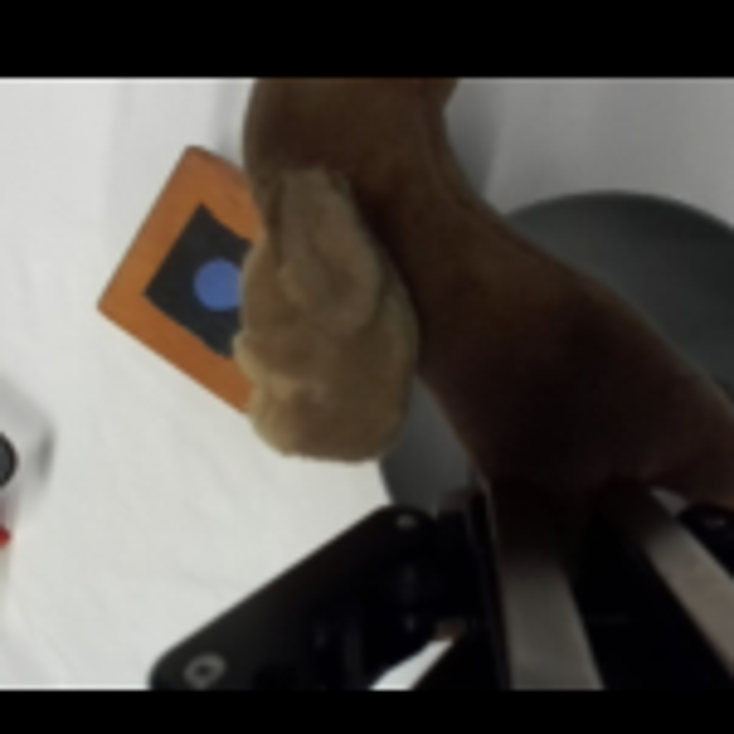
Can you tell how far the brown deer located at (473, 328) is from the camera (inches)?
4.9in
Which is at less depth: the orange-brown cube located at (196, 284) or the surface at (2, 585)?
the orange-brown cube located at (196, 284)
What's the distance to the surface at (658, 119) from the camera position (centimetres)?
26.3cm
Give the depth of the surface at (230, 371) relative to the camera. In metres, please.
0.264m
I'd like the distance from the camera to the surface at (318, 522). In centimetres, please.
30.8cm
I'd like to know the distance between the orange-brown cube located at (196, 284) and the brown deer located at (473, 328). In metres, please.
0.170m
